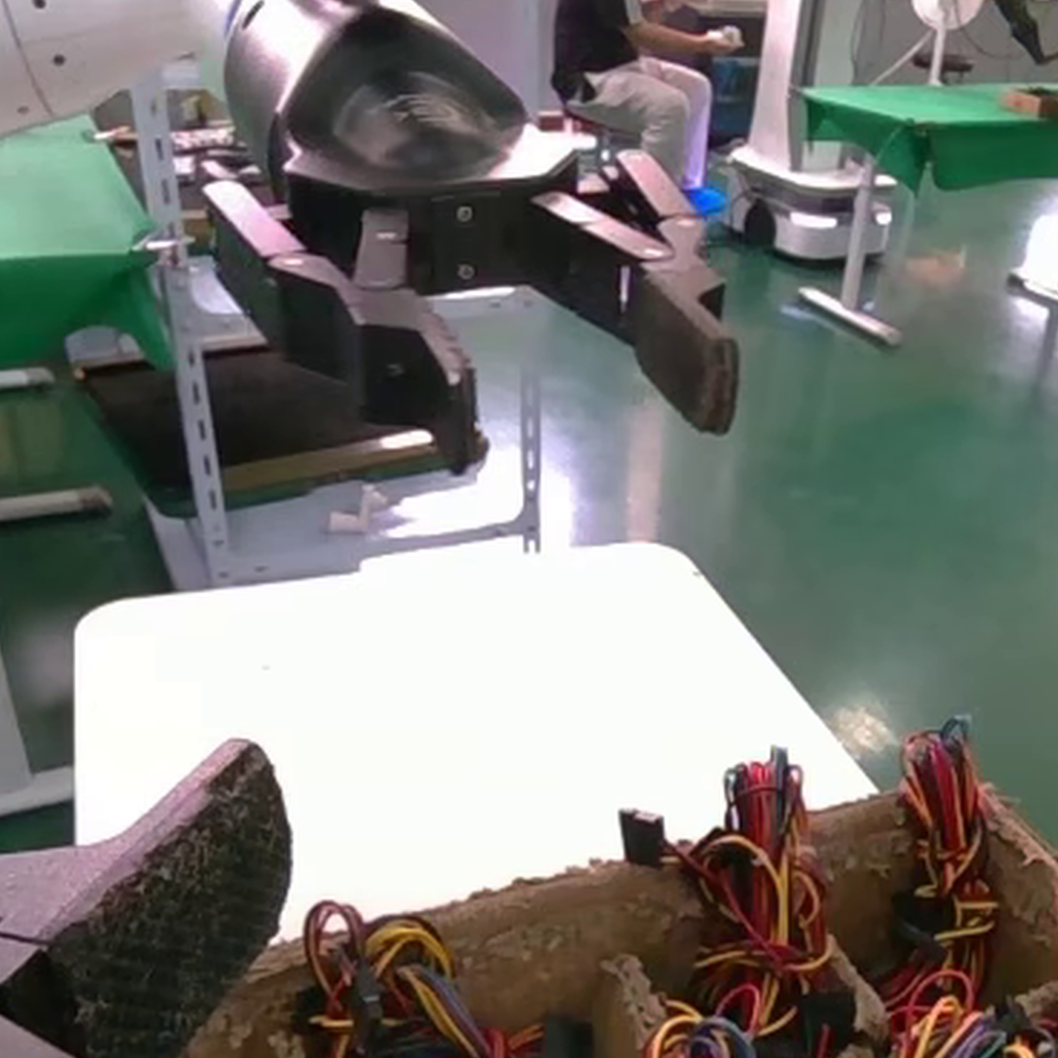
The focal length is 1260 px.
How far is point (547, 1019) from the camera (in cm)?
47.7
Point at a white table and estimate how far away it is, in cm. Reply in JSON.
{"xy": [412, 694], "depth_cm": 96.7}
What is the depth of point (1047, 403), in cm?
307.7
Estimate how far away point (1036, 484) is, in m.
2.724
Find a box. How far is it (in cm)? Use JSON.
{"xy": [547, 930], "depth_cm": 46.5}
